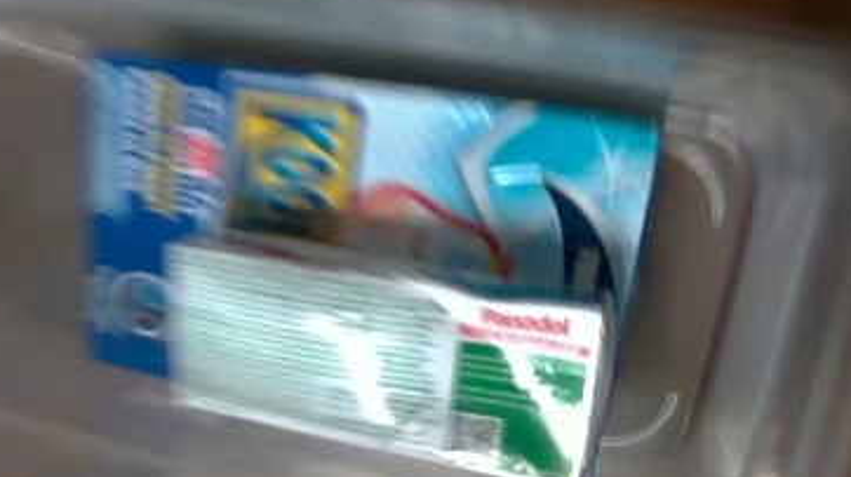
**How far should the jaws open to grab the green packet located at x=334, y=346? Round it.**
0.05 meters

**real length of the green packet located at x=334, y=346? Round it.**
0.12 meters

